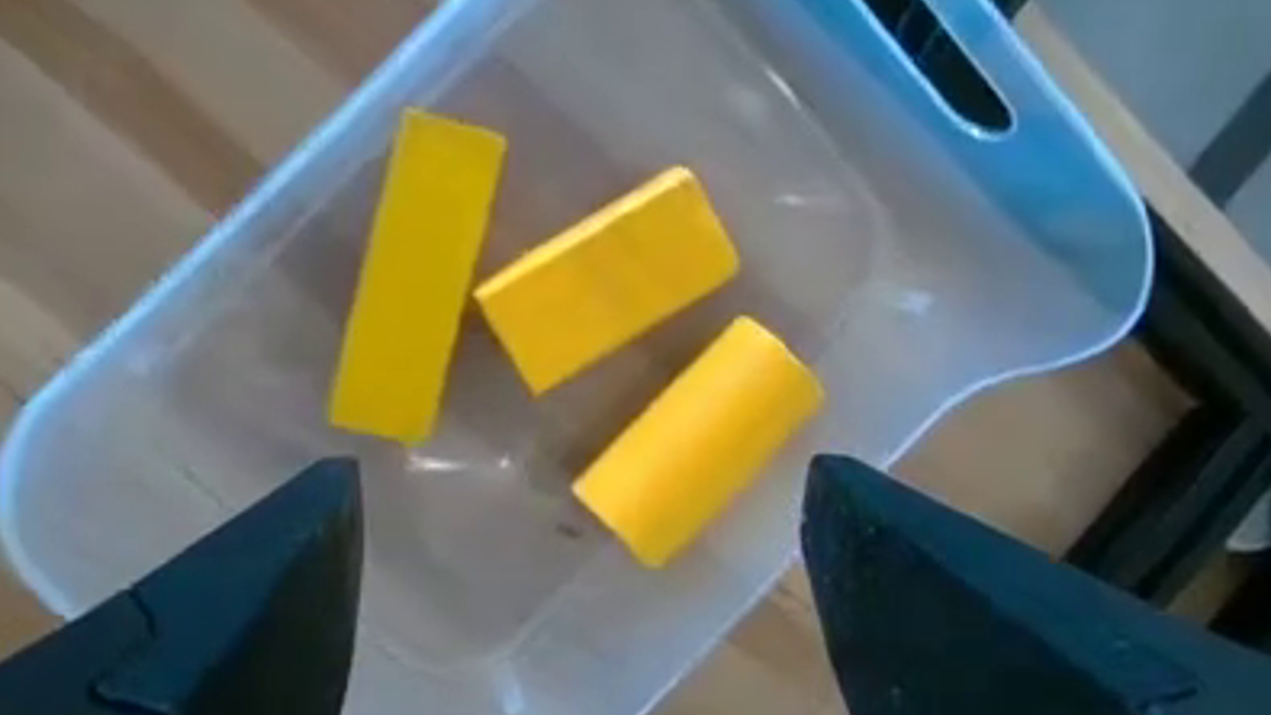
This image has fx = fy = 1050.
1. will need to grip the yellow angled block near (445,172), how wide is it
About 1.0 in across.
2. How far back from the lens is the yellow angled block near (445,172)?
9.6 in, roughly.
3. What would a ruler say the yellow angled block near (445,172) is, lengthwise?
Looks like 2.9 in.
